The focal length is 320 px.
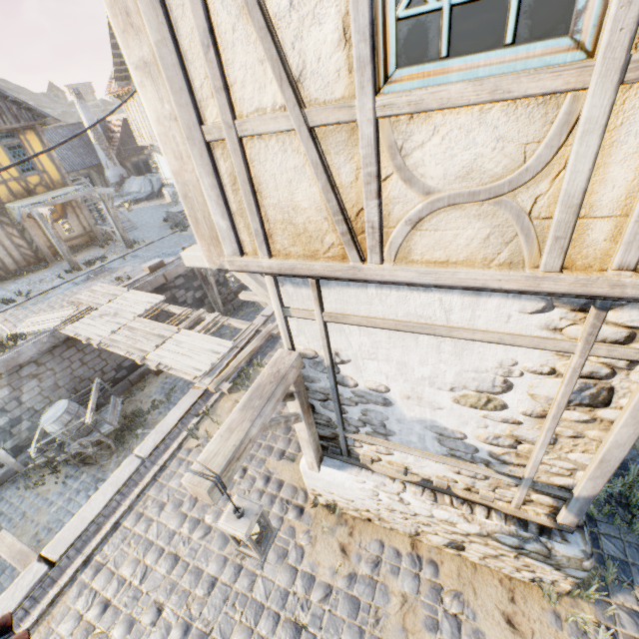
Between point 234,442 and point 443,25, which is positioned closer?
point 443,25

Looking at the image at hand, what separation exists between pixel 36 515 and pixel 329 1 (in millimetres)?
13079

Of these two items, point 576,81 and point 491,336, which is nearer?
point 576,81

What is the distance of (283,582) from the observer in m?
4.22

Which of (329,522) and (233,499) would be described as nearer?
(233,499)

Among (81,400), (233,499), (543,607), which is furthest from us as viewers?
(81,400)

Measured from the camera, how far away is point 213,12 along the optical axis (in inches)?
68.0

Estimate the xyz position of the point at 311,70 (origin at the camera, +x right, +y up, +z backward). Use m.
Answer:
(-0.05, 1.33, -1.71)

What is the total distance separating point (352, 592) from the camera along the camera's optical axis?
13.2ft

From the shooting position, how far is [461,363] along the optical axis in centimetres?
269

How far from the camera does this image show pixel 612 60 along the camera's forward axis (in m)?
1.25

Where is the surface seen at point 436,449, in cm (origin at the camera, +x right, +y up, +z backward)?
(129, -143, -350)

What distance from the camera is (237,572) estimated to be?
14.4ft

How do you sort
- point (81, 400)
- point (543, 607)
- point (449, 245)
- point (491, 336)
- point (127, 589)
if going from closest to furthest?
point (449, 245), point (491, 336), point (543, 607), point (127, 589), point (81, 400)

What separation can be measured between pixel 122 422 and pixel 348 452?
412 inches

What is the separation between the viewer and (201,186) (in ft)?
7.98

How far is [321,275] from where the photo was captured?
2410 millimetres

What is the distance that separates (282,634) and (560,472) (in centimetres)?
366

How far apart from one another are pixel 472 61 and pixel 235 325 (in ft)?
27.9

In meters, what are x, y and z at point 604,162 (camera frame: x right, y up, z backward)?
(1.31, 0.72, -1.46)

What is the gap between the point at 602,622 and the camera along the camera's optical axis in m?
3.50

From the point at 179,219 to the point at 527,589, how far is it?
67.5 feet

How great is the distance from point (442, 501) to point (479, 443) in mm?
1127
